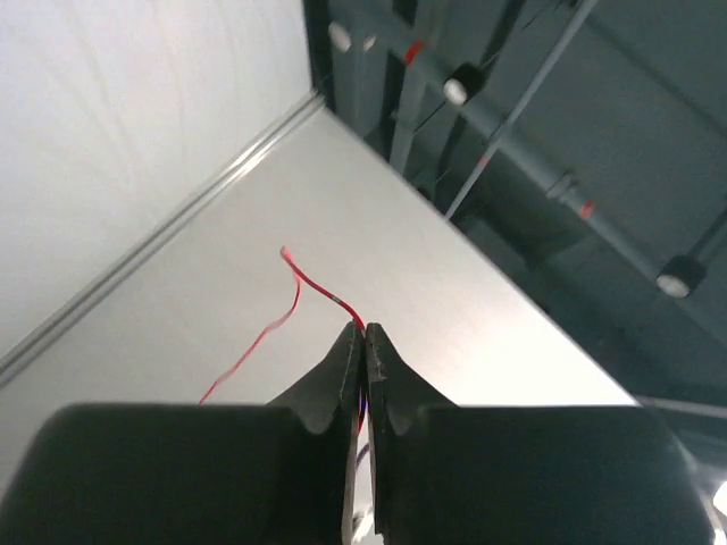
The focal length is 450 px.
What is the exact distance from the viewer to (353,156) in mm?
903

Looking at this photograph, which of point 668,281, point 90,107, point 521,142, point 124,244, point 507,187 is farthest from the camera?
point 507,187

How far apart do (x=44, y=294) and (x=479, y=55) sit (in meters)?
3.211

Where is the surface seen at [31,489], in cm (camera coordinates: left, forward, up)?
(2.3, 3.1, -1.5)

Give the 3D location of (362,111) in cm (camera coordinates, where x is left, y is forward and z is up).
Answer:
(1.7, 416.6, 152.4)

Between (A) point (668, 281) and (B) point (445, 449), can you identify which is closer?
(B) point (445, 449)

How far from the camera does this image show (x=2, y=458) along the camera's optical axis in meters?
0.772

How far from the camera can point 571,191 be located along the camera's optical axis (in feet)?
7.813

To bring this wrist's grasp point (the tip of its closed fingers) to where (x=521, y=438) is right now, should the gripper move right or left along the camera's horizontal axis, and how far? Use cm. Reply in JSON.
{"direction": "right", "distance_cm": 1.8}

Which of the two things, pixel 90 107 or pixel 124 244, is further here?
pixel 124 244

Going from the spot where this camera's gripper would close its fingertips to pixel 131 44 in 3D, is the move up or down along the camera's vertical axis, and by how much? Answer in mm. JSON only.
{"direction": "up", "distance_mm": 280}

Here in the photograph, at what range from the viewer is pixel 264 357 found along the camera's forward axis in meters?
0.817

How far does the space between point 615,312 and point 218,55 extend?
422.9 centimetres

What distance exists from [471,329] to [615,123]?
2516 mm

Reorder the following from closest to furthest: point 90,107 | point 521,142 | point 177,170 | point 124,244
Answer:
1. point 90,107
2. point 177,170
3. point 124,244
4. point 521,142

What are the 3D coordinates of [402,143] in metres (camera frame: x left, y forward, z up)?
(-0.338, 3.956, 1.162)

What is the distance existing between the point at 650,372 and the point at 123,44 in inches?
182.21

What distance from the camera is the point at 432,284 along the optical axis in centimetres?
85.1

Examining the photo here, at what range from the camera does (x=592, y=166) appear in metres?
3.055

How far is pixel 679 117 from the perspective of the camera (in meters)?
2.408

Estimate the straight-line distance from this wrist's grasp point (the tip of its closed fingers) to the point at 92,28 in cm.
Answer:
49.5

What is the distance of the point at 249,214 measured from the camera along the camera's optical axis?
0.874 m

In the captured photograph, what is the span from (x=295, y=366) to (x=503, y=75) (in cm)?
301.2

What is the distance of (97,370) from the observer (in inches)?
31.72

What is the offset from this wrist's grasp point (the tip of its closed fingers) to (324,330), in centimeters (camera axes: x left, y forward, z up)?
(6.9, 68.0, -8.8)

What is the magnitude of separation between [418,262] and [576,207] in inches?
75.57

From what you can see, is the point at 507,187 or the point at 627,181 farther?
the point at 507,187
